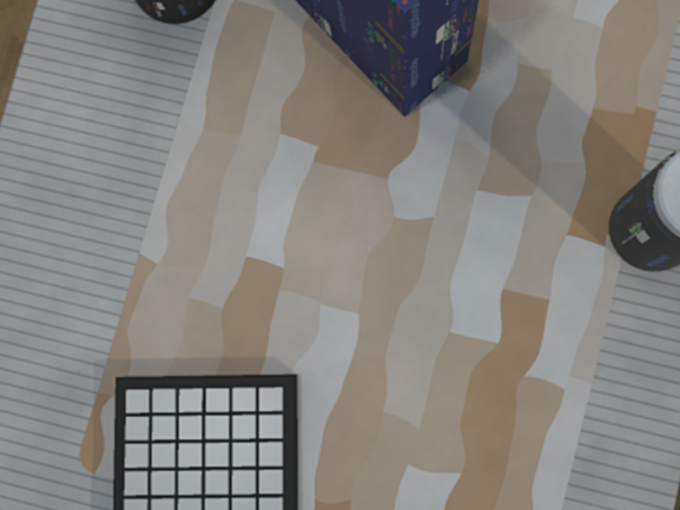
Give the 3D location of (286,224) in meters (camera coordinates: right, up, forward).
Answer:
(-0.039, 0.023, 0.763)

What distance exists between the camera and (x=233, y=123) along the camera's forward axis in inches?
30.54

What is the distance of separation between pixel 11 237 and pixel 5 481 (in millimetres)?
178

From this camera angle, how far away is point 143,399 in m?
0.74

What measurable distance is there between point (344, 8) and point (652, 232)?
24.1 cm

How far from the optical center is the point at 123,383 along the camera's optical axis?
2.433 feet

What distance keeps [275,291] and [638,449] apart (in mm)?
283

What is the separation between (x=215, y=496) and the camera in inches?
28.63

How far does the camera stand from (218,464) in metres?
0.73

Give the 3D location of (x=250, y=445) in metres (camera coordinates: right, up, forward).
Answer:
(-0.063, -0.134, 0.727)

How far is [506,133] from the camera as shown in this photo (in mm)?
761

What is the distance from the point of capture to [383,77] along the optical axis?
722mm

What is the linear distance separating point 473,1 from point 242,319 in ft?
0.92

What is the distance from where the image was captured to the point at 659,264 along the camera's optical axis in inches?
27.42

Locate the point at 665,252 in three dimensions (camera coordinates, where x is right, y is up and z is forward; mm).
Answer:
(207, 1, 652)

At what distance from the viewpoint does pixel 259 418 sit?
729 millimetres
